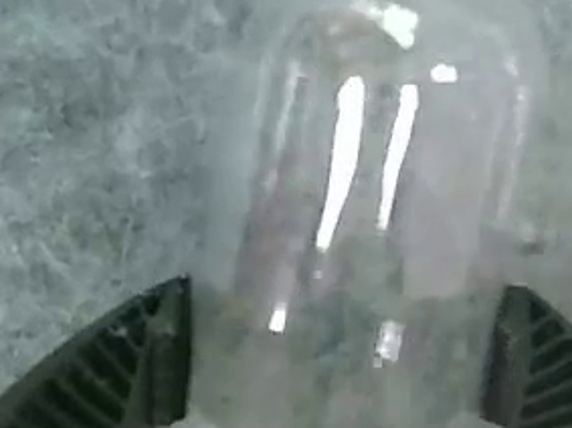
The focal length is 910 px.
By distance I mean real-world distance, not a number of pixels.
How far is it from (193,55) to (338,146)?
29 millimetres

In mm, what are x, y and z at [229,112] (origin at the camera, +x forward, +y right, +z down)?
(148, -9, -17)

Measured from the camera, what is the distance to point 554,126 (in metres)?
0.150

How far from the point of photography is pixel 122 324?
123 mm

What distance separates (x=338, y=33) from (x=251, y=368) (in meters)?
0.055

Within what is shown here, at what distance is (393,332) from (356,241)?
0.051 ft

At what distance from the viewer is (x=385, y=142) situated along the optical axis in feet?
0.448

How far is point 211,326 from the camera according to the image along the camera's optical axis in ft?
0.476

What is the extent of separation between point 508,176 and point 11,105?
80 mm

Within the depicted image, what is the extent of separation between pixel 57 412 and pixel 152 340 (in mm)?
18

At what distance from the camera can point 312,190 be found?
0.455 feet

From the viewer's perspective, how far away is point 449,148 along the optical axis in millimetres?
138

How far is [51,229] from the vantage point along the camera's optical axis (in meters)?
0.150

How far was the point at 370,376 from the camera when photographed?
5.67 inches

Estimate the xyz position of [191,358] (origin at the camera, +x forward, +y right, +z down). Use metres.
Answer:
(0.136, -0.014, 0.021)

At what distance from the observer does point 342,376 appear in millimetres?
144

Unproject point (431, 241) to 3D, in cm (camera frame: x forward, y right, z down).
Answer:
(14.0, 2.2, 0.4)
